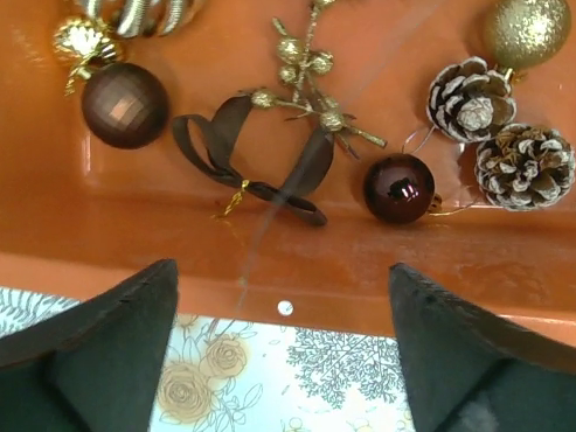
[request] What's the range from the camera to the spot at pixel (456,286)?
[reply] ~0.173 metres
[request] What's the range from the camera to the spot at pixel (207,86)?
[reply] ~0.268 metres
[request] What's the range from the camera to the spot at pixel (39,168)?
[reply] ~0.262 metres
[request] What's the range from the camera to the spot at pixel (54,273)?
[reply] ~0.190 metres
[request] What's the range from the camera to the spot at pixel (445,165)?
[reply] ~0.251 metres
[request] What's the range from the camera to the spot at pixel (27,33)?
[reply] ~0.250 metres
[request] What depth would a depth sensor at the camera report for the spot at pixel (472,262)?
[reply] ~0.198 metres
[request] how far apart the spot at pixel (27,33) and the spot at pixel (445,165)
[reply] ~0.243 metres
